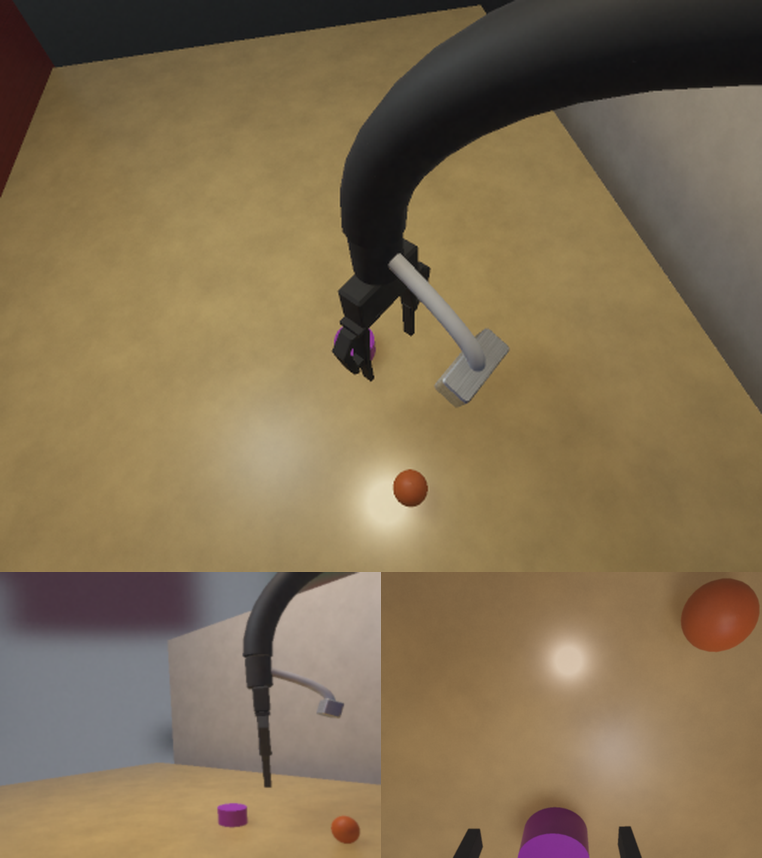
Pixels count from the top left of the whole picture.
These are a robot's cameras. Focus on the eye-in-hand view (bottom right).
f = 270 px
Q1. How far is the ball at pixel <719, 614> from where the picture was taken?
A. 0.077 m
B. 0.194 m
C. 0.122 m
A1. C

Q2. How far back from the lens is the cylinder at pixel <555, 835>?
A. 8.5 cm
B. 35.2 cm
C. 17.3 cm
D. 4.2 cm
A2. C

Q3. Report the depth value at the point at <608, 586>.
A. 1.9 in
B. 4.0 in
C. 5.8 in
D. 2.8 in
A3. C

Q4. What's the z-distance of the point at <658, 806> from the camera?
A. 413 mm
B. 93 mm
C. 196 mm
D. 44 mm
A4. C

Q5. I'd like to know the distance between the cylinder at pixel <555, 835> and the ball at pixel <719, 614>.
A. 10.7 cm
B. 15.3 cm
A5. B

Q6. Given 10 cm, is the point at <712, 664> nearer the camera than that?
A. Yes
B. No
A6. B

